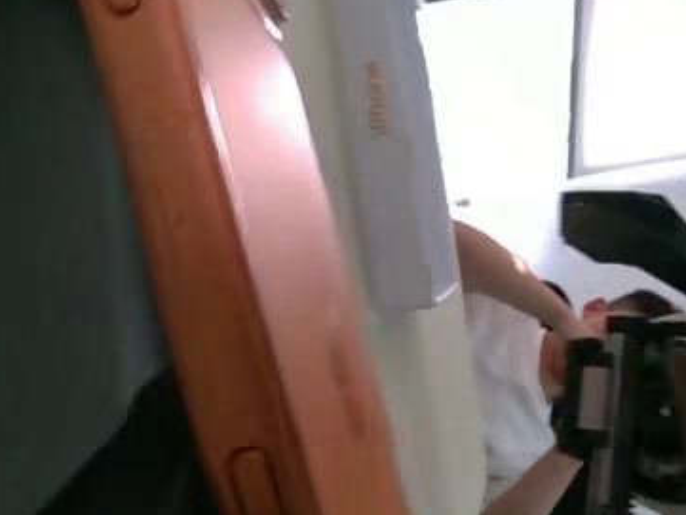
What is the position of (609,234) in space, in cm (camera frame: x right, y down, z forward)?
(7.2, -0.6, 19.8)

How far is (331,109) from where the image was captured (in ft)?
1.108

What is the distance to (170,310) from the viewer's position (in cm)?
6.4

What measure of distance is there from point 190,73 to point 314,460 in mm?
36

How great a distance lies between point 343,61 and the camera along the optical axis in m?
0.356

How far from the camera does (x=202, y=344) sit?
0.210 ft

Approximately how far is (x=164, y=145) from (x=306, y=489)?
32mm

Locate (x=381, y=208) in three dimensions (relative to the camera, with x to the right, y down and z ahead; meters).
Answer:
(0.019, -0.023, 0.359)

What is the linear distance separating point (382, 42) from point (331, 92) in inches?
1.39

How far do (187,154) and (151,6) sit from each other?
14 mm

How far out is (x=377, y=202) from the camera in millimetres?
359

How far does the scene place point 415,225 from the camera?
0.354 meters

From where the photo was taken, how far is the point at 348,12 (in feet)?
1.158

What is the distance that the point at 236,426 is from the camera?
0.063m

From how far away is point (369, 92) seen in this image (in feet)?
1.156

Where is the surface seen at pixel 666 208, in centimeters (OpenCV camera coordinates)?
(8.5, -1.3, 19.1)
